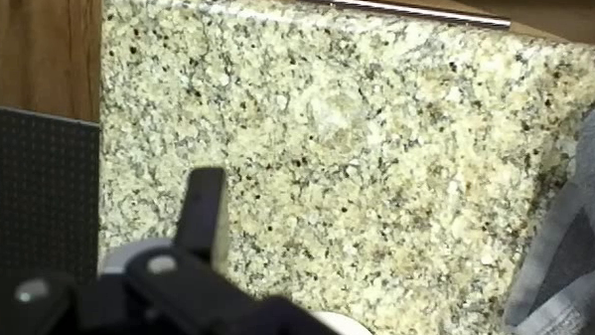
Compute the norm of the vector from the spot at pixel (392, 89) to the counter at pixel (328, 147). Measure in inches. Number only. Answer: 3
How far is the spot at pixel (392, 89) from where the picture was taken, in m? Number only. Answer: 0.62
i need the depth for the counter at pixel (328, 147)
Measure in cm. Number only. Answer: 65
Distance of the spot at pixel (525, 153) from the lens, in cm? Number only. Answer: 61
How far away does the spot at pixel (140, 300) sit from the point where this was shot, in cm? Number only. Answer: 11
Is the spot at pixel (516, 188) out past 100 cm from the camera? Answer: No.
